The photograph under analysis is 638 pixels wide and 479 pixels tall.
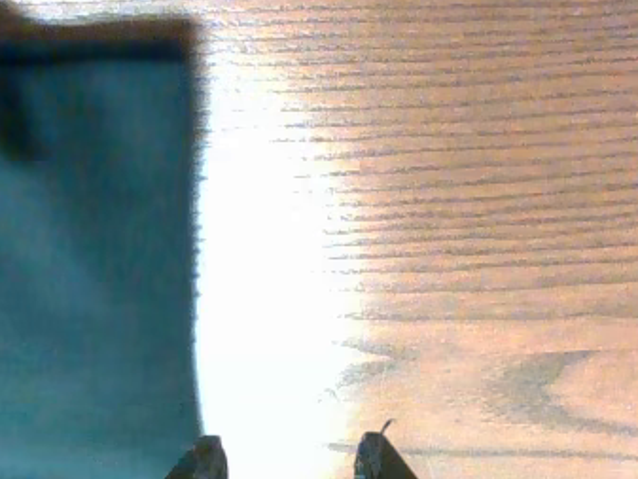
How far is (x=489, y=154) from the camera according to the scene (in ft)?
0.65

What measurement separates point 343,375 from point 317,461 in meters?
0.05

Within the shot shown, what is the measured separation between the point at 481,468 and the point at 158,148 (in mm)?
193

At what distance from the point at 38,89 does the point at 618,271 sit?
20.3 centimetres

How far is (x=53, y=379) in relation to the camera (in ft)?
0.73

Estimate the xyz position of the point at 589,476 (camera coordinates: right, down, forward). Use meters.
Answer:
(0.121, 0.106, 0.276)

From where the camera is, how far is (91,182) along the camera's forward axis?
191 mm

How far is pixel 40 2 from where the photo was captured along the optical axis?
0.17 m

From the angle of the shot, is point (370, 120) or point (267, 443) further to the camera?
point (267, 443)

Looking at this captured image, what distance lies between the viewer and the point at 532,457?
0.27m

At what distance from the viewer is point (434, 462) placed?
0.26 m

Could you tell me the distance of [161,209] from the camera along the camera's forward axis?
0.647 feet

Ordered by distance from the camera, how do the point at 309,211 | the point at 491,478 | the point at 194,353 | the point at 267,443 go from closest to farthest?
the point at 309,211, the point at 194,353, the point at 267,443, the point at 491,478

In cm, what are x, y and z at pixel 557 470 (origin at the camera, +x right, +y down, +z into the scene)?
(10.5, 10.2, 27.2)

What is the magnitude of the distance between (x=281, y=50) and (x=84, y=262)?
0.314 ft

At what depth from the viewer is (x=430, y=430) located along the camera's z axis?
0.833 ft

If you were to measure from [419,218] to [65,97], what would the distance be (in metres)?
0.12

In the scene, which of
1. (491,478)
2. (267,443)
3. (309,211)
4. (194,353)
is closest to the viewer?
(309,211)

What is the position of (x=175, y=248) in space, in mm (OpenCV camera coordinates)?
(-48, 3, 204)

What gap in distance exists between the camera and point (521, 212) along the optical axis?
210mm

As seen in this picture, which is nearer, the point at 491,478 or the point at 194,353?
the point at 194,353
